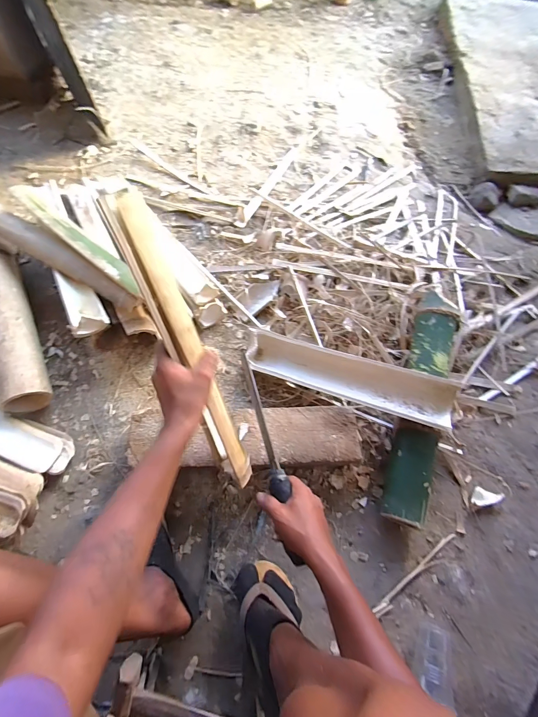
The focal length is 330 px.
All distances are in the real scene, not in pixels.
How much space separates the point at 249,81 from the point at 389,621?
70.38 inches

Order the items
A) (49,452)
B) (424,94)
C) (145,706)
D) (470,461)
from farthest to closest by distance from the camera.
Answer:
(424,94)
(470,461)
(49,452)
(145,706)

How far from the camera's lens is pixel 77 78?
917 mm

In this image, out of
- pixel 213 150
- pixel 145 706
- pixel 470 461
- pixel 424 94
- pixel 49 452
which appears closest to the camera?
pixel 145 706

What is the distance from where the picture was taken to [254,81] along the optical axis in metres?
1.319

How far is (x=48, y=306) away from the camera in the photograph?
831mm

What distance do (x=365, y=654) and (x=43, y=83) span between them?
76.07 inches

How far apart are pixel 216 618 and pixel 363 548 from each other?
0.297 metres

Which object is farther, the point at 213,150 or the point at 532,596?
the point at 213,150

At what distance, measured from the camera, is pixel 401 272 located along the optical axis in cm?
86.5

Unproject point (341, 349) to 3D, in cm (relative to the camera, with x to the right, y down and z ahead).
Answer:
(17.1, -2.6, 81.1)

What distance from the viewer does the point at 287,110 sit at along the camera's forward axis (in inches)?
49.43

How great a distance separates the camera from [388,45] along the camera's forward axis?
60.71 inches

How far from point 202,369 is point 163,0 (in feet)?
7.541

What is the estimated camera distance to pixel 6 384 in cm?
62.7

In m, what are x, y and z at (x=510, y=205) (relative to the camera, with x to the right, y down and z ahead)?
(0.806, -0.519, 1.143)

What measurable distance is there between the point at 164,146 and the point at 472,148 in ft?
3.710

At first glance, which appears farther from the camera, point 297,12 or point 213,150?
point 297,12

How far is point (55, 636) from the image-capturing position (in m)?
0.271

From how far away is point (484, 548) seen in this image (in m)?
0.701

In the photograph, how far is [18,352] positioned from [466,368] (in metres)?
1.012

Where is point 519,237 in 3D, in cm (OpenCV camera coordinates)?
(78.9, -39.0, 108.5)

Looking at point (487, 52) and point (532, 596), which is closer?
point (532, 596)
